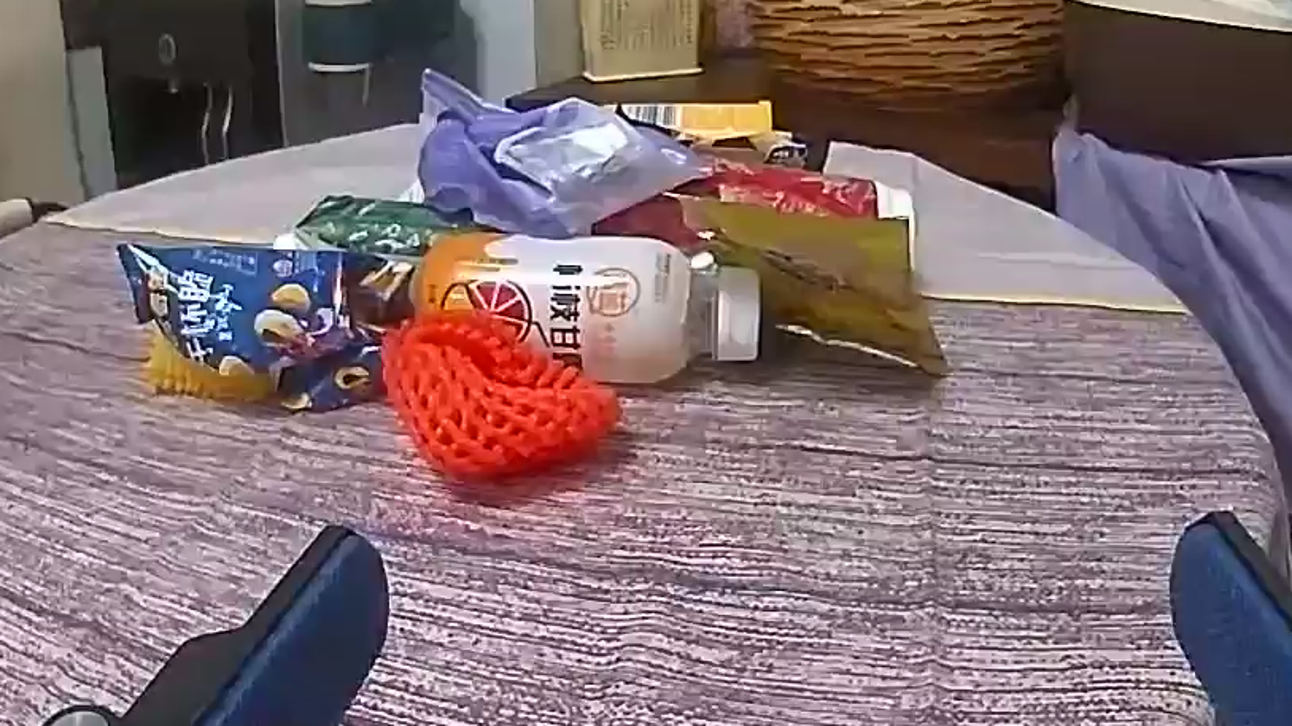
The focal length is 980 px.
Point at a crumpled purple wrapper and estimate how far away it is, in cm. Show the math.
Location: (539, 154)
Edges: (542, 237), (568, 98)
Size in the image = √((568 − 542)² + (237 − 98)²) = 141 px
Real size ≈ 6.1 cm
Distance = focal length × real size ÷ size in the image = 980 × 6.1 ÷ 141 = 42.4 cm
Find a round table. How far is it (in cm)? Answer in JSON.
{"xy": [615, 615], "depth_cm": 27.4}
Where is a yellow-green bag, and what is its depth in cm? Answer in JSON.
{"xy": [822, 280], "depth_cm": 39.2}
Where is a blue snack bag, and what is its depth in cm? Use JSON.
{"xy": [250, 323], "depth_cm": 35.1}
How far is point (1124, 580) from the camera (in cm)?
29.2
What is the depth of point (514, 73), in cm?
108.2
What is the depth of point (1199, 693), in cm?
24.2
